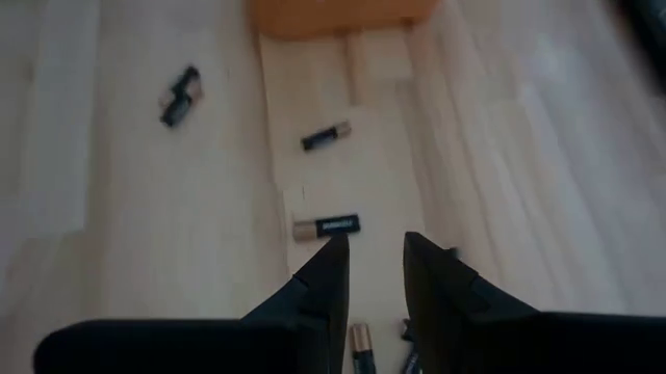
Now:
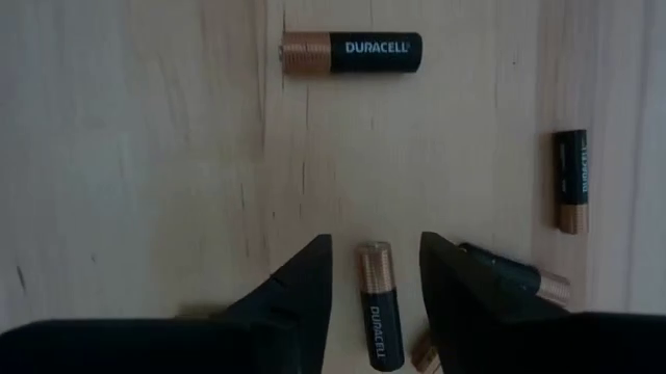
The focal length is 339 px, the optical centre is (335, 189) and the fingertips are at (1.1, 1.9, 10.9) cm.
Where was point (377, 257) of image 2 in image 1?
[359, 330]
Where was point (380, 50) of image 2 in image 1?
[339, 225]
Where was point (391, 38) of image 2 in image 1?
[344, 219]
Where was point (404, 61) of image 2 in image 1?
[351, 228]
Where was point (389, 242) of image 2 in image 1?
[367, 323]
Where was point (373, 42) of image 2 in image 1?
[336, 222]
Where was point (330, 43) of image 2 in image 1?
[316, 224]
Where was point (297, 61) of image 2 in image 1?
[301, 235]
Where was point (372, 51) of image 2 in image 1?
[335, 226]
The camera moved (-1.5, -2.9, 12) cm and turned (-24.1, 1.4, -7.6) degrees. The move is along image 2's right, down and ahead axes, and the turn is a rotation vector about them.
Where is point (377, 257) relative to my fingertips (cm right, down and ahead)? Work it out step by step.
Same point in image 1: (359, 330)
Lens distortion: small
Without the rotation = (359, 330) rotated by (24.1, -1.4, 7.6) degrees = (341, 182)
Shift in y = 182 − 257 = -75 px
Pixels from centre = 182 − 189 = -7 px
Depth = (focal length × move down − pixels from centre × move ahead) / shift = (339 × (-2.9) − (-7) × 12) / (-75) = (-983.1 − (-84)) / (-75) = -899.1 / (-75) = 12.0 cm
Right of the camera = (x − centre x) × depth / focal length = (377 − 335) × 12.0 / 339 = 1.5 cm
Down from the camera = (y − centre y) × depth / focal length = (257 − 189) × 12.0 / 339 = 2.4 cm
From the fingertips = (right, down, depth) − fingertips = (1.5, 2.4, 12.0) − (1.1, 1.9, 10.9) = (0.4, 0.5, 1.1) cm
Would closing now pinch that exact spot? maybe
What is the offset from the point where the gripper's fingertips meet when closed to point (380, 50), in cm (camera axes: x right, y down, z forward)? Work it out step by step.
Same point in image 1: (339, 225)
Lens distortion: small
Without the rotation = (339, 225) rotated by (24.1, -1.4, 7.6) degrees = (335, 79)
Shift in x = 335 − 380 = -45 px
Pixels from centre = 335 − 335 = 0 px
Depth = (focal length × move right − pixels from centre × move ahead) / shift = (339 × (-1.5) − 0 × 12) / (-45) = (-508.5 − 0) / (-45) = -508.5 / (-45) = 11.3 cm
Right of the camera = (x − centre x) × depth / focal length = (380 − 335) × 11.3 / 339 = 1.5 cm
Down from the camera = (y − centre y) × depth / focal length = (50 − 189) × 11.3 / 339 = -4.6 cm
From the fingertips = (right, down, depth) − fingertips = (1.5, -4.6, 11.3) − (1.1, 1.9, 10.9) = (0.4, -6.5, 0.4) cm
Would closing now pinch that exact spot? no
